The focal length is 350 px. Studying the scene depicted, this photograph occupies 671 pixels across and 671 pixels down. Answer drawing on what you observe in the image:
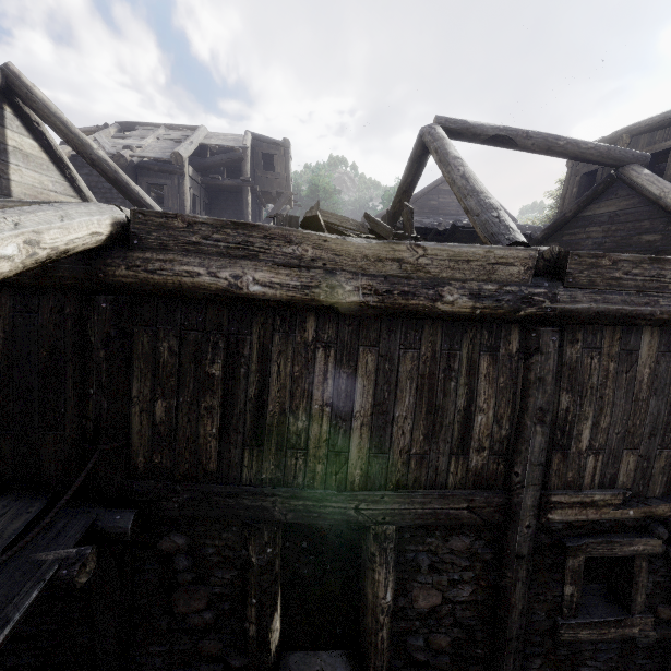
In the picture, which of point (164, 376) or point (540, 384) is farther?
point (540, 384)

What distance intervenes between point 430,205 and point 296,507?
21.6m

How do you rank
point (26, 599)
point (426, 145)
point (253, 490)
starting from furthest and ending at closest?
point (426, 145) > point (253, 490) > point (26, 599)

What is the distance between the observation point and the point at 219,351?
3.68 meters

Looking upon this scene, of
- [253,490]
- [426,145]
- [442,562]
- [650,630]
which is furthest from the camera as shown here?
[426,145]

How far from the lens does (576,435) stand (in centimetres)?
424

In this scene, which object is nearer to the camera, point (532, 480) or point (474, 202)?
point (532, 480)

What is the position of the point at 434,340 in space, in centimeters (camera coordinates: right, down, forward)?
(113, 6, 398)

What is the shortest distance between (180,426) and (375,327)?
2.39 m

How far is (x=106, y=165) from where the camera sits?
839 cm

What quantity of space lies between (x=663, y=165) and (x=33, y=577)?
20.4 m

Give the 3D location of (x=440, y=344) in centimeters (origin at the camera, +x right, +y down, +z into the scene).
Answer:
(119, 10, 398)

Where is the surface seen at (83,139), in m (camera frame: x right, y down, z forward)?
(-5.81, -4.53, 8.03)

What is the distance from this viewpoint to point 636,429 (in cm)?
432

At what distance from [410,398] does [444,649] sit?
3.44 m

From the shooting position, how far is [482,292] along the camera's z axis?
3.83m

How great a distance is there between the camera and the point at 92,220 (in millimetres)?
3013

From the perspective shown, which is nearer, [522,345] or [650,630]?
[522,345]

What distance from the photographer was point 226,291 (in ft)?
11.7

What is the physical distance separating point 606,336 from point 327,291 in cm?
335

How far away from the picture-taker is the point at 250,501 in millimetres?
3969

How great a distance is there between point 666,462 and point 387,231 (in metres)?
5.41

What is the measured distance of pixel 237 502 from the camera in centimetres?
396
